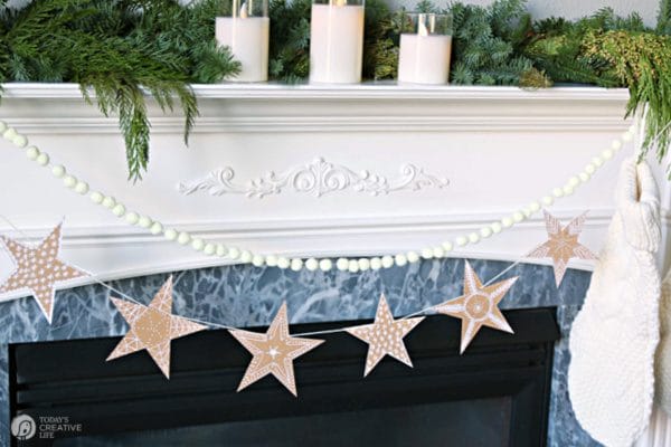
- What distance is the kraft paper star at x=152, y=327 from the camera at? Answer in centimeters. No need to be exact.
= 246
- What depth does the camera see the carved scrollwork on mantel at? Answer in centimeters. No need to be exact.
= 251
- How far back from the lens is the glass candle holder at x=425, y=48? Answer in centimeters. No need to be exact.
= 243
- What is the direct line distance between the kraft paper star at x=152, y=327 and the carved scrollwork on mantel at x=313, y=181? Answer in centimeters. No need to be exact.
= 38
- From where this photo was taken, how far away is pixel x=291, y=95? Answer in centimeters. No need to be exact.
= 235
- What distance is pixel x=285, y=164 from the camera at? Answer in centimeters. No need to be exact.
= 249
